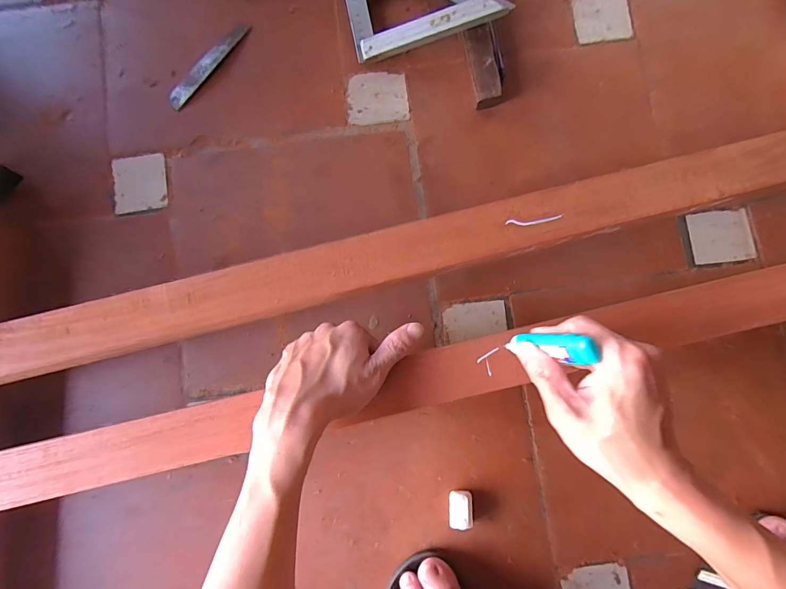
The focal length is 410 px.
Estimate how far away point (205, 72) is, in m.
0.52
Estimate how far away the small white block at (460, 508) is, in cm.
44.0
